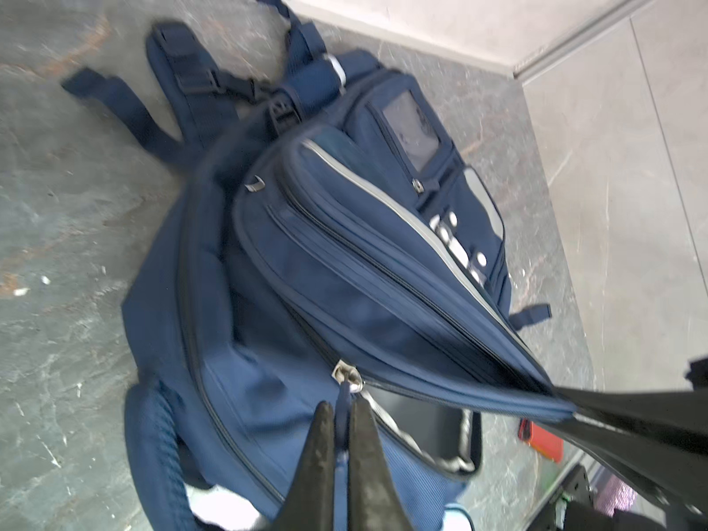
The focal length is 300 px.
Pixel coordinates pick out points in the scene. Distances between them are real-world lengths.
As the crow flies, the point at (415, 59) to the point at (117, 459) is 23.1 in.
Of the point at (259, 112) and the point at (595, 178), the lower depth value goes to the point at (259, 112).
The straight-line distance between the point at (501, 330) and the point at (38, 478) is 12.2 in.
The point at (448, 196) lies at a distance from the point at (595, 178) of about 19.6 in.
Measured from the camera, the point at (38, 478) is 7.8 in away.
For the point at (117, 459) versus the point at (415, 59), the deeper object is the point at (415, 59).
